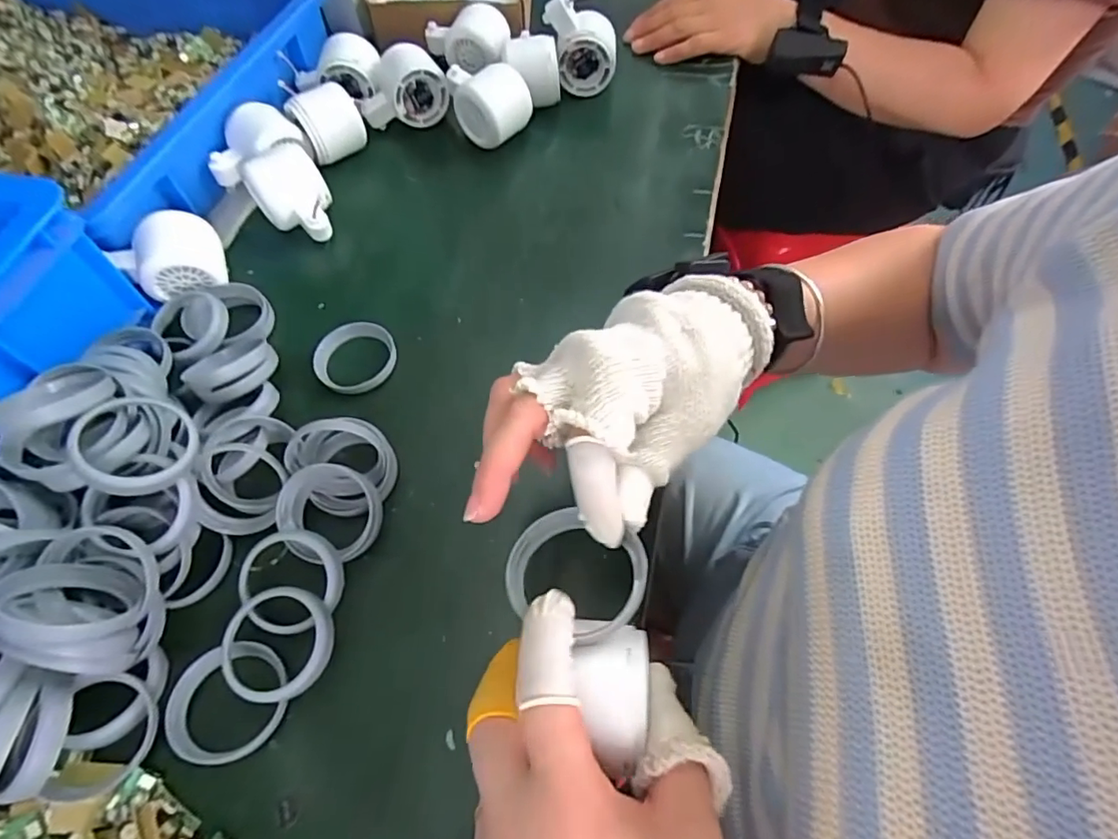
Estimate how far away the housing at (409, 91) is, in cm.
55.0
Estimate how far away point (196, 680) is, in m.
0.301
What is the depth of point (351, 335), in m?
0.414
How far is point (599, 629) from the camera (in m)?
0.234
